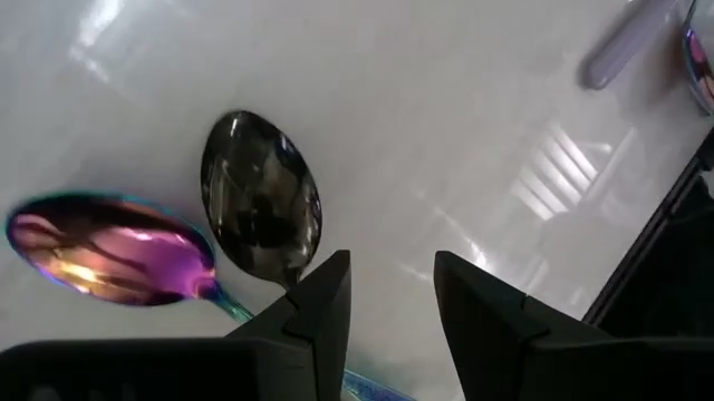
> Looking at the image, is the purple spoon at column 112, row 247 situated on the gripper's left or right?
Horizontally, the purple spoon at column 112, row 247 is offset from the gripper to the left.
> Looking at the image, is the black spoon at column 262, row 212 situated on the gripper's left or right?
Horizontally, the black spoon at column 262, row 212 is offset from the gripper to the left.
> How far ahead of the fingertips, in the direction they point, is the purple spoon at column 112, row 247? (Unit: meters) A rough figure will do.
Along the tool axis, the purple spoon at column 112, row 247 sits beyond the tool tip by 0.03 meters.
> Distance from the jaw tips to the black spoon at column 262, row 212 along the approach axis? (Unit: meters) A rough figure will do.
The approach-axis offset between the TCP and the black spoon at column 262, row 212 is 0.06 meters.
